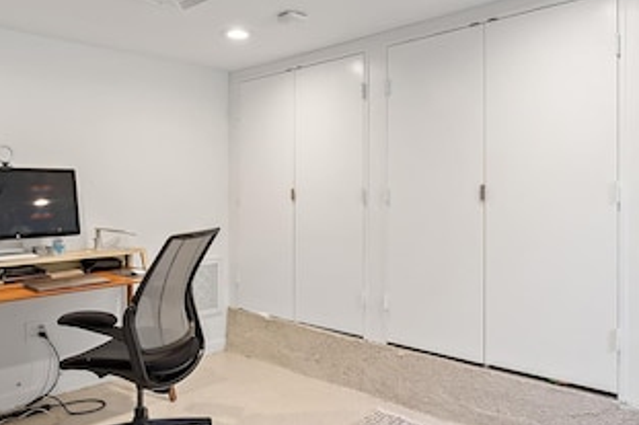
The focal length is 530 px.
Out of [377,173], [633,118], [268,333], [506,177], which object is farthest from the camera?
[268,333]

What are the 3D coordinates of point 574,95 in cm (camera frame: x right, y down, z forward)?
(124, -57, 251)

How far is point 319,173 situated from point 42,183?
5.71 feet

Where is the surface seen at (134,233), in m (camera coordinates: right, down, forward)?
(-1.30, 0.14, 3.87)

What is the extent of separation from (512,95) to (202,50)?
217cm

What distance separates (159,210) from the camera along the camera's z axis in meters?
4.03

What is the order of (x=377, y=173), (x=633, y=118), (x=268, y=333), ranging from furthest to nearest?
(x=268, y=333), (x=377, y=173), (x=633, y=118)

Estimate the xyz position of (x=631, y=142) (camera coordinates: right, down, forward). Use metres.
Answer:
(1.41, -0.32, 2.33)

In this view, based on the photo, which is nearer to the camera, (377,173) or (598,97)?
(598,97)

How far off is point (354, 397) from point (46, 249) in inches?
82.6

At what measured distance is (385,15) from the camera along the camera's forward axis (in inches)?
119

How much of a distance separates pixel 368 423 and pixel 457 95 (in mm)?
1878

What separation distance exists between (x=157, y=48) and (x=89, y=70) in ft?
1.54

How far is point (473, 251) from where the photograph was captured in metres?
2.92

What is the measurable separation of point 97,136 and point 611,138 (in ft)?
10.3

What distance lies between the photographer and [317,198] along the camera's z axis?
3773 millimetres

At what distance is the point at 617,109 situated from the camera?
2375 mm

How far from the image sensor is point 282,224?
4047 millimetres

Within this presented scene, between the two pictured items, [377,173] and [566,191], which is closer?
[566,191]

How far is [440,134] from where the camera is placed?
304 cm

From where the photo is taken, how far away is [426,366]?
3.06 m

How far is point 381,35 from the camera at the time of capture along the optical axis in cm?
333

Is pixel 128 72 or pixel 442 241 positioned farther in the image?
pixel 128 72
